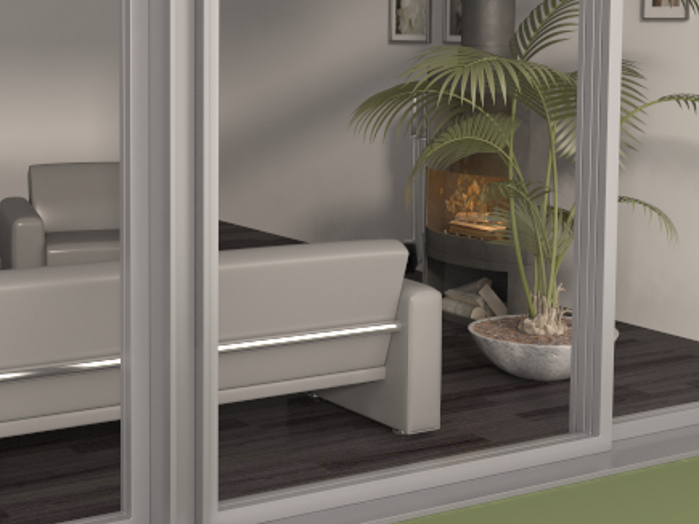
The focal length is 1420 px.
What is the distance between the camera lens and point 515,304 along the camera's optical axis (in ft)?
22.3

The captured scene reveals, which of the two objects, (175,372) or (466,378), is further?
(466,378)

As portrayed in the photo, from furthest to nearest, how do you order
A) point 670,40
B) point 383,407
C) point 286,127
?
point 286,127 → point 670,40 → point 383,407

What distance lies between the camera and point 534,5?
24.3 ft

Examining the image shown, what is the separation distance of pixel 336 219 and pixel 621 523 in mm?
5150

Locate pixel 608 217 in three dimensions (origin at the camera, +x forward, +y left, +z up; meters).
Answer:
(4.73, -0.86, 0.15)

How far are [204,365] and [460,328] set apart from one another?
3.12 m

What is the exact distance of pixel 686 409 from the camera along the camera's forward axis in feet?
17.1

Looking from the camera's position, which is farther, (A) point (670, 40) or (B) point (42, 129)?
(B) point (42, 129)

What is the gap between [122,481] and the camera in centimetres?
404

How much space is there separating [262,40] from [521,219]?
14.4 feet

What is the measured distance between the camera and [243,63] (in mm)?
10084

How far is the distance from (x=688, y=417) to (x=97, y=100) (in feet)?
22.1

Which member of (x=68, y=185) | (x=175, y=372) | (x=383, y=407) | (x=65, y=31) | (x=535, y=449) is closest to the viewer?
(x=175, y=372)

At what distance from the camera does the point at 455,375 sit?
235 inches

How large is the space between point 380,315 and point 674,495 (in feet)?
3.76

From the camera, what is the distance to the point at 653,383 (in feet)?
19.3

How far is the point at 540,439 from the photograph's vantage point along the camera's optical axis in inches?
197

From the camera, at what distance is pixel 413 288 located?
4.96m

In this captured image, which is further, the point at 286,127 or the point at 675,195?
the point at 286,127

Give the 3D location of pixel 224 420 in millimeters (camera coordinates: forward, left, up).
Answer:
(5269, 459, -575)

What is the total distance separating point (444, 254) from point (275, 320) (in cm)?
245

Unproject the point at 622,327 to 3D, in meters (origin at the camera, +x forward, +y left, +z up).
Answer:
(6.97, -1.32, -0.31)
